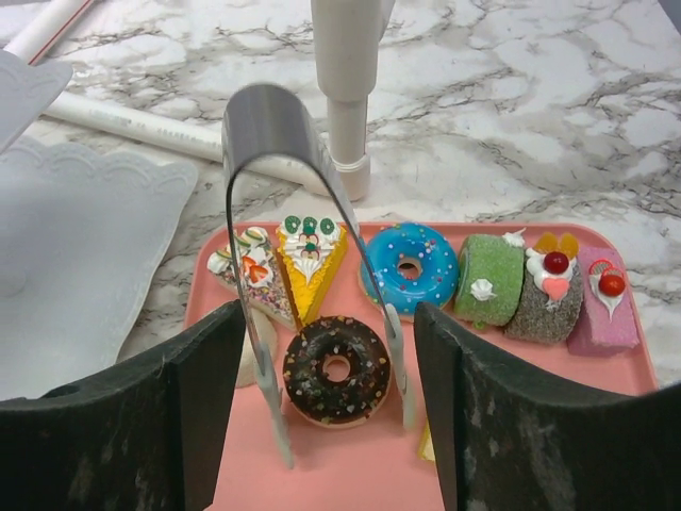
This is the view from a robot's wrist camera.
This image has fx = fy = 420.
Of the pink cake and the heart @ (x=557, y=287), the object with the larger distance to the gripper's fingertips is the pink cake.
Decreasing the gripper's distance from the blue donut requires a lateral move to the right.
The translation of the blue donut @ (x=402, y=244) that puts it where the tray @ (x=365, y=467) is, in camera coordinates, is 3 cm left, 14 cm down and 3 cm back.
